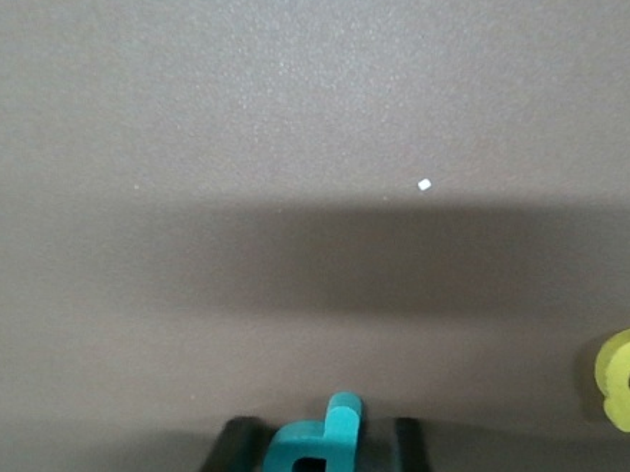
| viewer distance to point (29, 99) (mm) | 151 |
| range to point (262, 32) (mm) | 140 |
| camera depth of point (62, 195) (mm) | 154 |
